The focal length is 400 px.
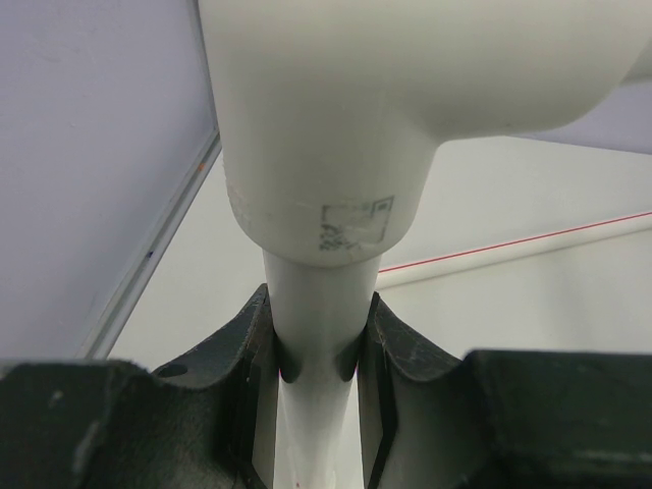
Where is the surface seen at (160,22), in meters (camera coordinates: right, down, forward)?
(-0.216, -0.290, 0.512)

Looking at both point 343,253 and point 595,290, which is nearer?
point 343,253

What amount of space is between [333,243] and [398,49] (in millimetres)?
34

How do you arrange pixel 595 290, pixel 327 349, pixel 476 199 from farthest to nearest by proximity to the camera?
pixel 476 199 → pixel 595 290 → pixel 327 349

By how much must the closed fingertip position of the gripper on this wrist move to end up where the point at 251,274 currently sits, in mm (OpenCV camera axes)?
(-87, 15, 329)

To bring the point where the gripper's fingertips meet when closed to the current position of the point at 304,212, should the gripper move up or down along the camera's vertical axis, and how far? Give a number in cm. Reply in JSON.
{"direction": "up", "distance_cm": 2.4}

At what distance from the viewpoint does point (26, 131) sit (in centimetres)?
35.0

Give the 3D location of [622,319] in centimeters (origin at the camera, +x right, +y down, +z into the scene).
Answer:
(33.4, 8.2, 44.6)

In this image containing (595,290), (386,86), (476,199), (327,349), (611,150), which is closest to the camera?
(386,86)

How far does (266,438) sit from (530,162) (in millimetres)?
642

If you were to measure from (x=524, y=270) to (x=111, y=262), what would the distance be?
510 mm

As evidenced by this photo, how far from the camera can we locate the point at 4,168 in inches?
13.19

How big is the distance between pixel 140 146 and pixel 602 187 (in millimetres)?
656

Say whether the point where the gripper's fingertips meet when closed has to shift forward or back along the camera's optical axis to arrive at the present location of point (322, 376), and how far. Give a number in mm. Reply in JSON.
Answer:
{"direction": "back", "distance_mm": 32}

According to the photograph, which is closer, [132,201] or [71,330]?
[71,330]

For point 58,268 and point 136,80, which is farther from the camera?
point 136,80

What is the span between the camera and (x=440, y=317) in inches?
17.53

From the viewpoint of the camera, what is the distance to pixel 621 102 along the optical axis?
60.1 cm

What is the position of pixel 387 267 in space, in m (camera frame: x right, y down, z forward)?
(0.071, 0.024, 0.468)

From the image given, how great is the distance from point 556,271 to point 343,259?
0.498 m

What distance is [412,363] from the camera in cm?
7.7

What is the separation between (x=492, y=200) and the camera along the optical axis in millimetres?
565

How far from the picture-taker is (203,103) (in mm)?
665

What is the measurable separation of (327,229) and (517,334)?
43.1cm

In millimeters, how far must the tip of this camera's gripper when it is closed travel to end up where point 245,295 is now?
326

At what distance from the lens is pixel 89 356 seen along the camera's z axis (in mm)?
430

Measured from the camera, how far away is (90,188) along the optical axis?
0.439m
